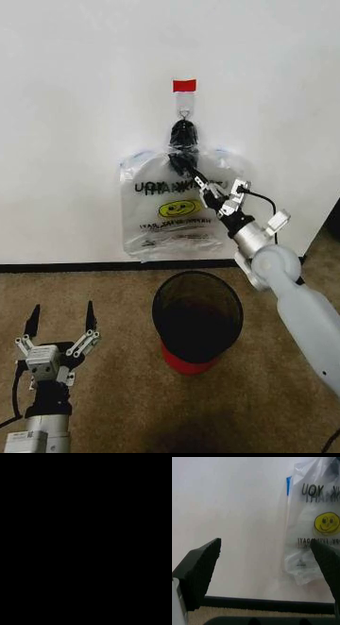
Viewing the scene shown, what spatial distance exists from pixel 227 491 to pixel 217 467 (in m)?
0.078

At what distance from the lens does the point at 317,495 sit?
0.408 meters

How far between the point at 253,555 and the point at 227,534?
13.9cm

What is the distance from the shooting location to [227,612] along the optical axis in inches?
23.47

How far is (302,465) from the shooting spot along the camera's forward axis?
42.9 centimetres

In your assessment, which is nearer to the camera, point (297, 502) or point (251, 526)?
point (297, 502)

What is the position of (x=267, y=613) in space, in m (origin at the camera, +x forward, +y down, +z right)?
(0.587, 0.285, 0.060)

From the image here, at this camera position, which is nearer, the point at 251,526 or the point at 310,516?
the point at 310,516

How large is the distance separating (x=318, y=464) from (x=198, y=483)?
1.507 feet

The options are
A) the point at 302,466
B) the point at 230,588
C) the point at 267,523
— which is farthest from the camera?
the point at 230,588

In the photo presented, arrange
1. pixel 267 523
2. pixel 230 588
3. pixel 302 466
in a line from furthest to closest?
pixel 230 588, pixel 267 523, pixel 302 466

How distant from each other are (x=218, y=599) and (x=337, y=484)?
25.75 inches

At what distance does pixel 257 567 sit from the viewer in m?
0.547

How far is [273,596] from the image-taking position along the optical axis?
0.585 metres

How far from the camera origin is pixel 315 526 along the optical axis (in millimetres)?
430

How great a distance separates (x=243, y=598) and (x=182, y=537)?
375 mm

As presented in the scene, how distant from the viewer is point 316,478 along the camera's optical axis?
397 mm

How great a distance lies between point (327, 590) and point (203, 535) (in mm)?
631

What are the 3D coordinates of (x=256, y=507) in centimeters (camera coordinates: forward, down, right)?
(47.8, -10.6, 0.1)

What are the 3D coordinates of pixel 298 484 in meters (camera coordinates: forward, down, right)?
(0.398, -0.148, 0.150)

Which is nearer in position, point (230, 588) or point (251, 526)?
point (251, 526)

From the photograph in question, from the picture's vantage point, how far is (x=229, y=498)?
47.6 centimetres

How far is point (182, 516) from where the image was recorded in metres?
0.507
